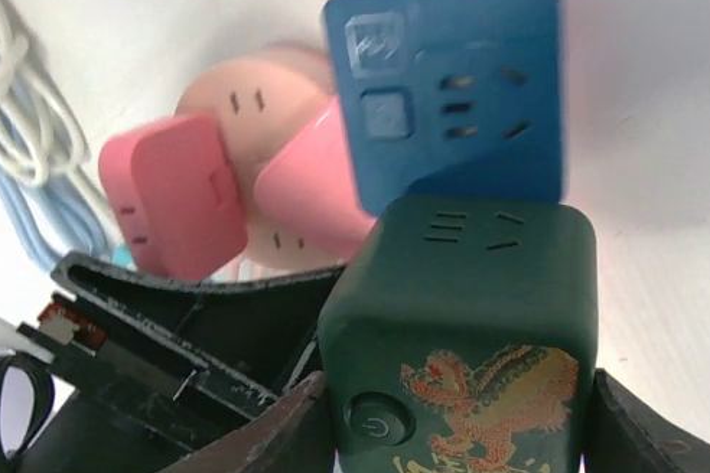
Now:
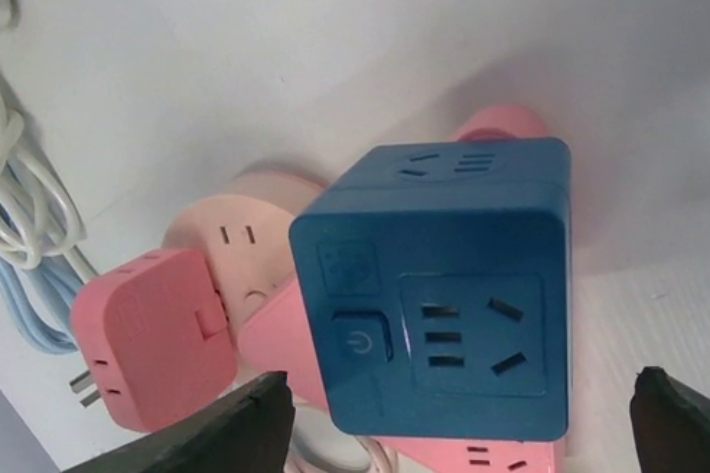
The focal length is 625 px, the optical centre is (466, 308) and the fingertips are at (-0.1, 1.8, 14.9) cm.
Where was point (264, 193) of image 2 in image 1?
[272, 60]
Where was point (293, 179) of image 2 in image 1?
[298, 52]
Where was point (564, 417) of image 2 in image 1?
[560, 185]
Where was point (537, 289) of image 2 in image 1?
[541, 52]
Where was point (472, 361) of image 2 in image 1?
[484, 130]
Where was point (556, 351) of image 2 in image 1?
[554, 117]
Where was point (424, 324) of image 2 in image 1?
[441, 96]
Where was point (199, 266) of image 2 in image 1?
[212, 133]
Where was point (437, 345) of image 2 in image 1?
[453, 116]
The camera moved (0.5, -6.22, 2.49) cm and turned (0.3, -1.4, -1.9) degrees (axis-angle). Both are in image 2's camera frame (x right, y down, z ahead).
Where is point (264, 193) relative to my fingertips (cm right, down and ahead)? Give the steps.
Same point in image 1: (272, 60)
Lens distortion: small
Corrected for the turn = (272, 60) rotated by (-0.3, 1.4, 1.9) degrees = (297, 60)
Disparity in y = 60 - 193 = -133 px
Pixels from centre = 60 - 308 = -248 px
Depth = (focal length × move down - pixels from centre × move ahead) / disparity = (625 × (-6.22) - (-248) × 2.49) / (-133) = (-3887.5 - (-617.52)) / (-133) = -3269.98 / (-133) = 24.6 cm
Right of the camera = (x - centre x) × depth / focal length = (264 - 466) × 24.6 / 625 = -8.0 cm
Down from the camera = (y - centre y) × depth / focal length = (193 - 308) × 24.6 / 625 = -4.5 cm
Offset = (right, down, depth) - fingertips = (-8.0, -4.5, 24.6) - (-0.1, 1.8, 14.9) = (-7.9, -6.3, 9.7) cm
Between the fingers? no
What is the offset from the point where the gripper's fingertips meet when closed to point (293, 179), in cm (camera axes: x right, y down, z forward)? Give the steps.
Same point in image 1: (298, 52)
Lens distortion: small
Corrected for the turn = (298, 52) rotated by (-0.3, 1.4, 1.9) degrees = (323, 52)
Disparity in y = 52 - 179 = -127 px
Pixels from centre = 52 - 308 = -256 px
Depth = (focal length × move down - pixels from centre × move ahead) / disparity = (625 × (-6.22) - (-256) × 2.49) / (-127) = (-3887.5 - (-637.44)) / (-127) = -3250.06 / (-127) = 25.6 cm
Right of the camera = (x - centre x) × depth / focal length = (293 - 466) × 25.6 / 625 = -7.1 cm
Down from the camera = (y - centre y) × depth / focal length = (179 - 308) × 25.6 / 625 = -5.3 cm
Offset = (right, down, depth) - fingertips = (-7.1, -5.3, 25.6) - (-0.1, 1.8, 14.9) = (-7.0, -7.1, 10.7) cm
Between the fingers? no
